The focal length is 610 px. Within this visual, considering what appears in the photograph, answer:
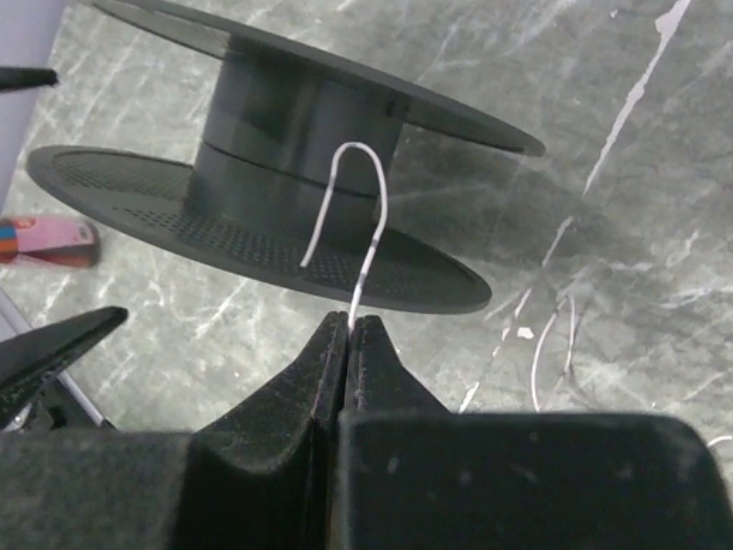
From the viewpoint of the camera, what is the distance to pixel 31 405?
543 millimetres

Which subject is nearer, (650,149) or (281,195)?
(281,195)

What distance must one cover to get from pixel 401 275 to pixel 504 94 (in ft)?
0.454

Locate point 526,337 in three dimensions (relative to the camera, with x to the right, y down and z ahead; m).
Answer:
(0.082, 0.032, 0.313)

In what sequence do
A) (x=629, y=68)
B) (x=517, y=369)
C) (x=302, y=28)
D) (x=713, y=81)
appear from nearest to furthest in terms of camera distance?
(x=713, y=81), (x=629, y=68), (x=517, y=369), (x=302, y=28)

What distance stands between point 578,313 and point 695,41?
0.136m

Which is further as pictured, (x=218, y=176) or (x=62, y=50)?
(x=62, y=50)

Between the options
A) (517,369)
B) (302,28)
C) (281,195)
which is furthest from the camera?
(302,28)

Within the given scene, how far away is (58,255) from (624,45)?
1.432 feet

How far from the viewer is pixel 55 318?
559mm

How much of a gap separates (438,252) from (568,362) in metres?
0.085

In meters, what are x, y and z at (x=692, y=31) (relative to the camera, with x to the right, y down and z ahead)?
(0.148, -0.110, 0.268)

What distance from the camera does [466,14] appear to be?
1.086 ft

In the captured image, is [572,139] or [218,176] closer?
[218,176]

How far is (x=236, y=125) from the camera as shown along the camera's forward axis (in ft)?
0.761

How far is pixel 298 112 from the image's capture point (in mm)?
224

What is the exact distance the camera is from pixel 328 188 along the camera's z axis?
0.765ft

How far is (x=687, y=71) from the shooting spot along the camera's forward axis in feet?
0.886

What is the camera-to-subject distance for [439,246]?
0.340m

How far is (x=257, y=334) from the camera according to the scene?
0.418m

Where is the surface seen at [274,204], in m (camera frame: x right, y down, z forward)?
(-0.034, -0.027, 0.230)

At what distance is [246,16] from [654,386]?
0.350 metres
